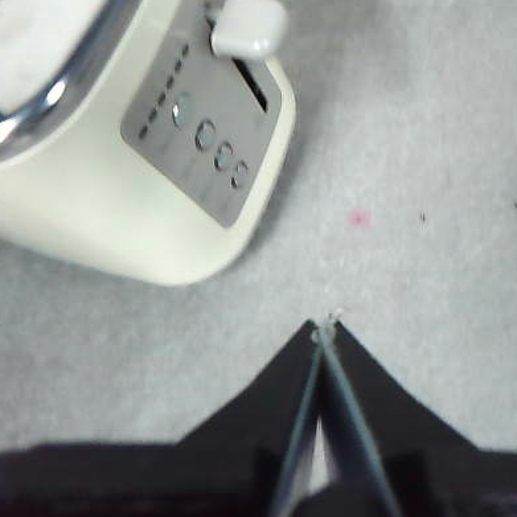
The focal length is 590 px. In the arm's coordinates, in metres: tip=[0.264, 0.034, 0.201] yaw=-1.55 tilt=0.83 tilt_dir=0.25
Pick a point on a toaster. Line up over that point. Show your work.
Toaster: pixel (98, 95)
Going straight down, the gripper lands at: (418, 421)
Offset right in the picture ≈ -0.085 m
Offset up in the picture ≈ 0.088 m
Picture right, in the arm's axes = (cos(yaw), sin(yaw)) = (cos(-1.55), sin(-1.55)) = (0.021, -1.000)
Picture up, in the arm's axes = (-sin(yaw), cos(yaw)) = (1.000, 0.021)
Move = offset right × picture right + offset up × picture up = -0.085 × (0.021, -1.000) + 0.088 × (1.000, 0.021) = (0.086, 0.087) m
New position = tip + move = (0.264, 0.034) + (0.086, 0.087) = (0.350, 0.121) m
Distance to move = √(0.086² + 0.087²) = 0.122 m
Already lined up (within 0.02 m)? 0.122 ≥ 0.02, so no
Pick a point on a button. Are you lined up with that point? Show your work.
Button: pixel (224, 152)
Going straight down, the gripper lands at: (418, 421)
Offset right in the picture ≈ -0.076 m
Offset up in the picture ≈ 0.112 m
Picture right, in the arm's axes = (cos(yaw), sin(yaw)) = (cos(-1.55), sin(-1.55)) = (0.021, -1.000)
Picture up, in the arm's axes = (-sin(yaw), cos(yaw)) = (1.000, 0.021)
Move = offset right × picture right + offset up × picture up = -0.076 × (0.021, -1.000) + 0.112 × (1.000, 0.021) = (0.110, 0.078) m
New position = tip + move = (0.264, 0.034) + (0.110, 0.078) = (0.374, 0.112) m
Distance to move = √(0.110² + 0.078²) = 0.135 m
Lined up (within 0.02 m)? 0.135 ≥ 0.02, so no
